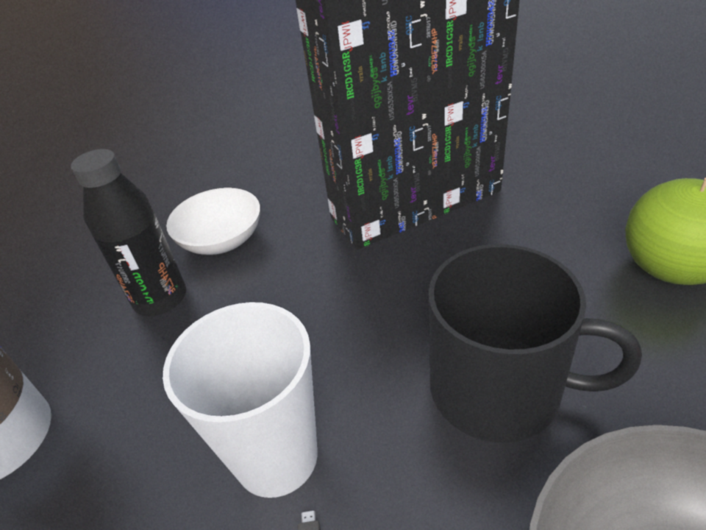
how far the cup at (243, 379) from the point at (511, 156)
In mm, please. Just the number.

388

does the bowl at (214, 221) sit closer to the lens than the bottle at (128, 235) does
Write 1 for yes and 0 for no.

0

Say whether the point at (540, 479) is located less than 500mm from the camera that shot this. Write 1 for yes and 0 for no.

1

